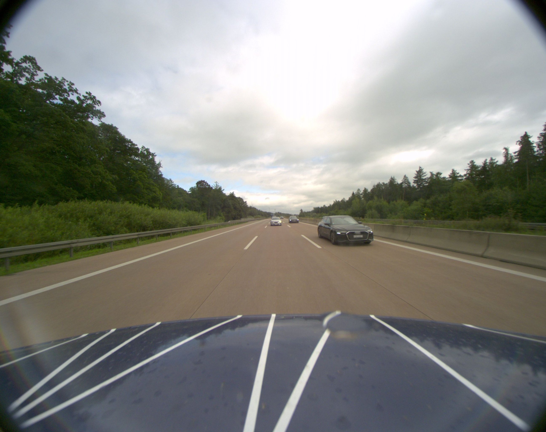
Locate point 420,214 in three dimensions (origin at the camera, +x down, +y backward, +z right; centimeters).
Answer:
(-108, -5364, 4092)

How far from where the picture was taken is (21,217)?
10948 millimetres

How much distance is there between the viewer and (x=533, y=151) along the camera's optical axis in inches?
2042

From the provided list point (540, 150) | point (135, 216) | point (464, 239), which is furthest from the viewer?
point (540, 150)

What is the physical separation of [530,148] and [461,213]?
1483 inches

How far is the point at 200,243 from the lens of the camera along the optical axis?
12800mm

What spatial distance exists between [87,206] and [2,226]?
8436 millimetres

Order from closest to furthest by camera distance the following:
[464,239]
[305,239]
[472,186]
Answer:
[464,239]
[305,239]
[472,186]

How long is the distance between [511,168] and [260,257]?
312ft

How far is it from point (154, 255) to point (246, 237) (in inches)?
288

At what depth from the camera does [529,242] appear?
5.11 m

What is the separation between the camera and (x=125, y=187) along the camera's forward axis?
41.0 metres

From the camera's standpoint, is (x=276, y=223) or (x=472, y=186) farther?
(x=472, y=186)

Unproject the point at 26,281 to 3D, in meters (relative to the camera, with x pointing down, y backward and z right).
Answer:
(1.86, -5.69, -7.35)

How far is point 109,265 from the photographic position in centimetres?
729

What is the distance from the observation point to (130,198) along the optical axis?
4035 cm

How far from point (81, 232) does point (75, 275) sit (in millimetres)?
10050

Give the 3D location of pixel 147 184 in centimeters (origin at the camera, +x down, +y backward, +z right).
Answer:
(-700, -4028, -2654)

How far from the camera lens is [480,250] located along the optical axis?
249 inches

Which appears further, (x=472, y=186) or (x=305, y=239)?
(x=472, y=186)

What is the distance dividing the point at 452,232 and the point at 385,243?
120 inches

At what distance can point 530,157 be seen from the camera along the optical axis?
172 ft

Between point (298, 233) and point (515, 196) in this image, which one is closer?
point (298, 233)
